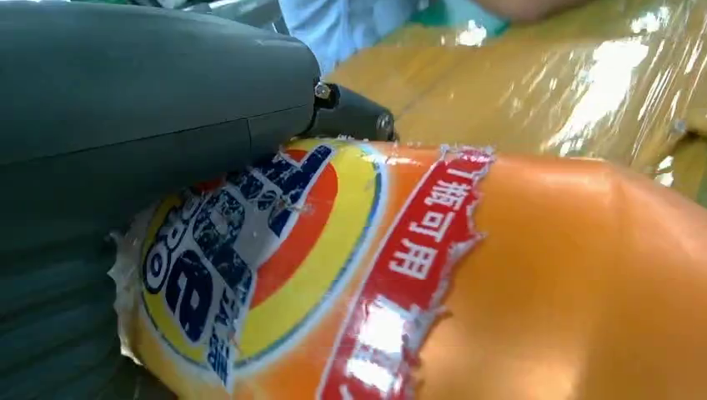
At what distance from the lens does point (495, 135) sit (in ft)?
0.681

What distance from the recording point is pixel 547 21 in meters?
0.311

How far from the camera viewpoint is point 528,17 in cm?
32.1

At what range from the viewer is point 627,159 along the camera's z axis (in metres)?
0.162
